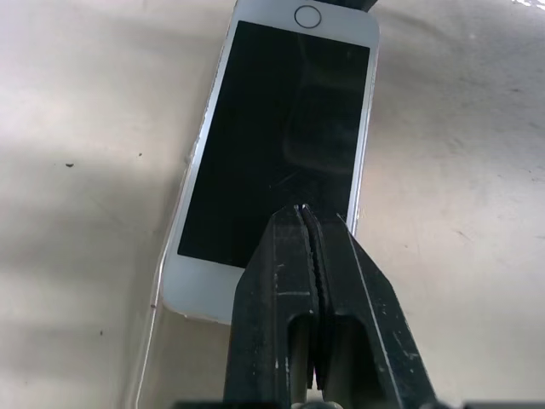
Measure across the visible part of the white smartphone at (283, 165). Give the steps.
Real size ≈ 5.3 cm
Endpoints: (196, 140), (358, 187)
Apparent size = √((358 − 196)² + (187 − 140)²) = 169 px
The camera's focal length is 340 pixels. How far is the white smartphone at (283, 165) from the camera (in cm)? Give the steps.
Distance = focal length × real size / apparent size = 340 × 5.3 / 169 = 10.7 cm
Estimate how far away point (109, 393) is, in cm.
9.8
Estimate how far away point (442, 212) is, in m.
0.12
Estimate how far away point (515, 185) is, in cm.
13.2
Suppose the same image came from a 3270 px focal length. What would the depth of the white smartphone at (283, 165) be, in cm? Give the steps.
Distance = focal length × real size / apparent size = 3270 × 5.3 / 169 = 102.6 cm
